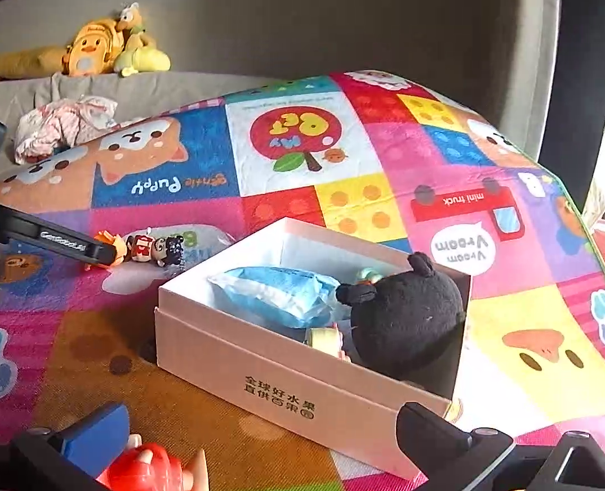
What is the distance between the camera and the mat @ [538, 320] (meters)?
0.449 meters
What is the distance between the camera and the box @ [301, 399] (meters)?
0.237 meters
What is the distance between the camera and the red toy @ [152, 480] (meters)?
0.158 meters
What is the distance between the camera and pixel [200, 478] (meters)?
0.173 meters
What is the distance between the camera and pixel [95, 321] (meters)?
0.326 meters
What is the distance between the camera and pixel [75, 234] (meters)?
0.279 meters
